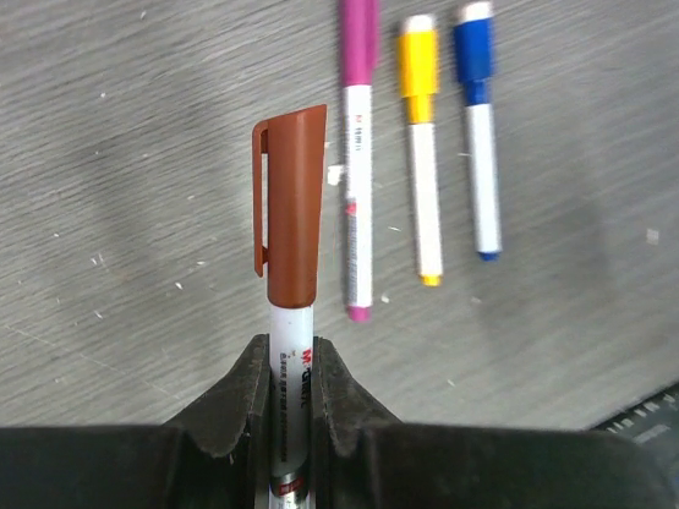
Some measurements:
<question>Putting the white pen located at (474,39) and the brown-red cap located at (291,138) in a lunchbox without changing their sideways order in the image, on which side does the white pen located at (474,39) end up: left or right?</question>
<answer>right</answer>
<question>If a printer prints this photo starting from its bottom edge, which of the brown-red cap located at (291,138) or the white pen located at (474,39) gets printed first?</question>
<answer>the brown-red cap</answer>
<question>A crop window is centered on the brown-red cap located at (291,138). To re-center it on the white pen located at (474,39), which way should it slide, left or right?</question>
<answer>right</answer>
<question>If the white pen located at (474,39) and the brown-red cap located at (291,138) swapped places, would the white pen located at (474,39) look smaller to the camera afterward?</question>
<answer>no</answer>
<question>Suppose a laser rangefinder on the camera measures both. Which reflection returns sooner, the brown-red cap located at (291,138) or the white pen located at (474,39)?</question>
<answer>the brown-red cap</answer>
